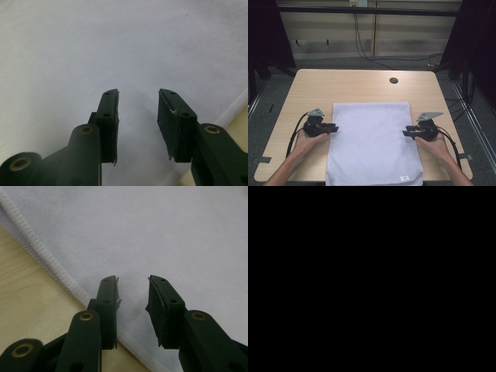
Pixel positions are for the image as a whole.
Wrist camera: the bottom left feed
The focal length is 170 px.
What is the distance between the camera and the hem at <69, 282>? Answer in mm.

The camera is 94 millimeters from the hem at <69, 282>.

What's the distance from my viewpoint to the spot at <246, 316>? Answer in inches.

The depth is 5.9 inches.

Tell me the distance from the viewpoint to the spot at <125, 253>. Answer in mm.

The spot at <125, 253> sits about 137 millimeters away.

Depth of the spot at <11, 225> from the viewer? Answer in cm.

I'd say 10.3 centimeters.

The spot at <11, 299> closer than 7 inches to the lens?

yes

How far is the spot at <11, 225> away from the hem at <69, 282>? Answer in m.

Looks like 0.055 meters.

